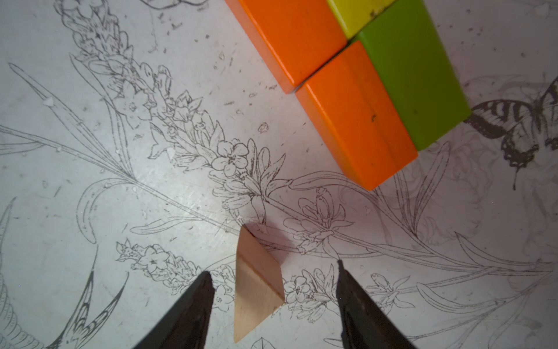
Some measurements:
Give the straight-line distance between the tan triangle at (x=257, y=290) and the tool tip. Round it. The fingertips are 2 cm from the tan triangle at (x=257, y=290).
